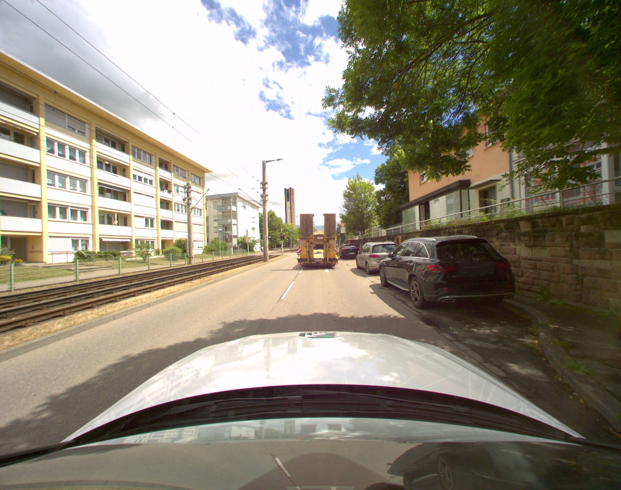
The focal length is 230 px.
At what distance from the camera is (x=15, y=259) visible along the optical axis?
15.3 meters

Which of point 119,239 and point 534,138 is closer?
point 534,138

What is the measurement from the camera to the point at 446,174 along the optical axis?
5055 mm

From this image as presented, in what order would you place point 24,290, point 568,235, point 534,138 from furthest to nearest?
point 24,290 > point 568,235 > point 534,138

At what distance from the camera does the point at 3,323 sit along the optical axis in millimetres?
5737

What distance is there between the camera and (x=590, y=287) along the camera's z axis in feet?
13.9

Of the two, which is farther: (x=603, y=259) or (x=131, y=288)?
(x=131, y=288)

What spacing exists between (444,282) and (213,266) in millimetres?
20029

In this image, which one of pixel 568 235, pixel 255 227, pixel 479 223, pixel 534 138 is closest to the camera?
pixel 534 138

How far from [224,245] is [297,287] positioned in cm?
3231

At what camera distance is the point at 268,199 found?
22.1 metres

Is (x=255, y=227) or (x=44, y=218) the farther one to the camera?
(x=255, y=227)

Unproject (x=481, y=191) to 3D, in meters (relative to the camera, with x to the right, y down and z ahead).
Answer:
(8.95, -2.77, 12.44)

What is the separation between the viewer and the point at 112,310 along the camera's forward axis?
5816mm

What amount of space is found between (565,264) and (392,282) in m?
3.76

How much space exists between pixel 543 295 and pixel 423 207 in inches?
560

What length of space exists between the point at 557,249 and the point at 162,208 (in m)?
37.5

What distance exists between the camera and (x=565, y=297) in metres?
4.68

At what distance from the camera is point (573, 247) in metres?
4.49

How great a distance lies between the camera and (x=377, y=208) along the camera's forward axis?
28415 mm

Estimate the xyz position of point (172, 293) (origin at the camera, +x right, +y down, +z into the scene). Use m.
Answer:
(-4.24, 1.48, 6.94)

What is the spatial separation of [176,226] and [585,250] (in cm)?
3780

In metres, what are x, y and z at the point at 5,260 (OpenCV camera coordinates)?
(-19.40, 1.07, 14.58)
